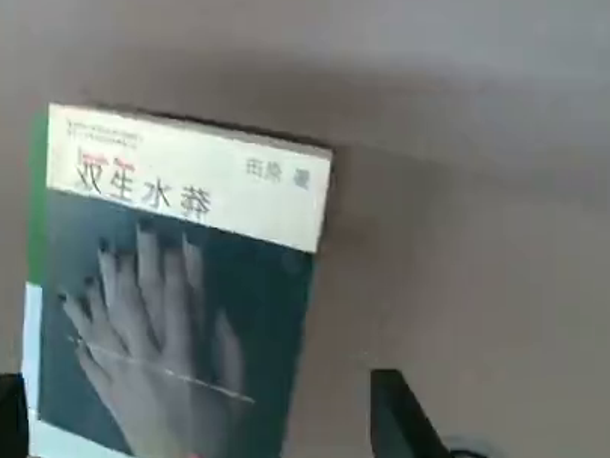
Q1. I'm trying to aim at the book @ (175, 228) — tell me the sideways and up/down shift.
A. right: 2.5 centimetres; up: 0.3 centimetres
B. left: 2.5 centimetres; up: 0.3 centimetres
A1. B

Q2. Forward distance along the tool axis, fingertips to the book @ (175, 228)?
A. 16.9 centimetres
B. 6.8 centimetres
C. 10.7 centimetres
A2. A

